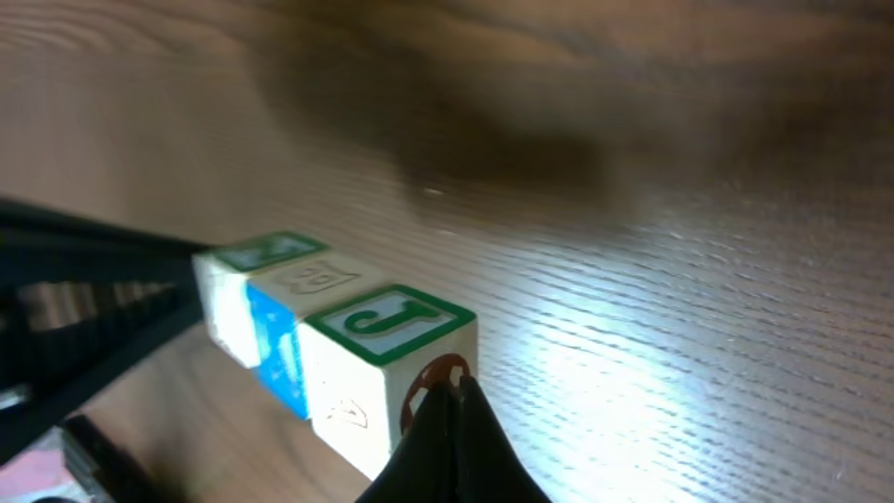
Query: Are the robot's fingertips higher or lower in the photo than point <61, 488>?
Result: Higher
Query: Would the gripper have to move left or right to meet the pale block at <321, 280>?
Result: Left
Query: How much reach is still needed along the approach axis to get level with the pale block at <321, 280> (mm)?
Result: 42 mm
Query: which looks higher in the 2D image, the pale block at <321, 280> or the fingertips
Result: The pale block at <321, 280>
